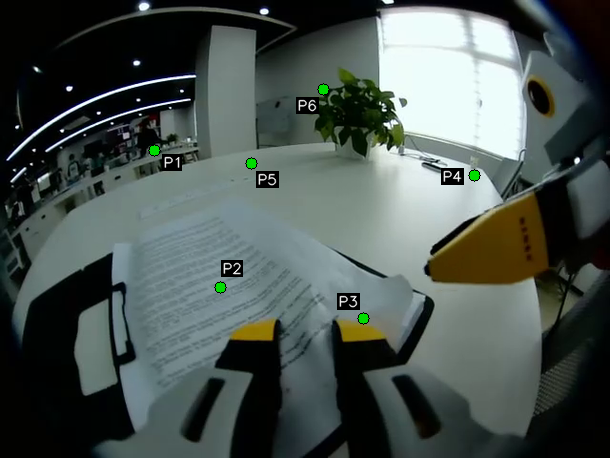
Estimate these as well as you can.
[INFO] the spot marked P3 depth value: 11.7cm
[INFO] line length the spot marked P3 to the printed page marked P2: 11.1cm
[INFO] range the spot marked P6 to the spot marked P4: 239.8cm
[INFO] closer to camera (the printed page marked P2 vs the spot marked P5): The printed page marked P2
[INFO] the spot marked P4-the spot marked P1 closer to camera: The spot marked P4
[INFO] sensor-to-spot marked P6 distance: 234.1cm
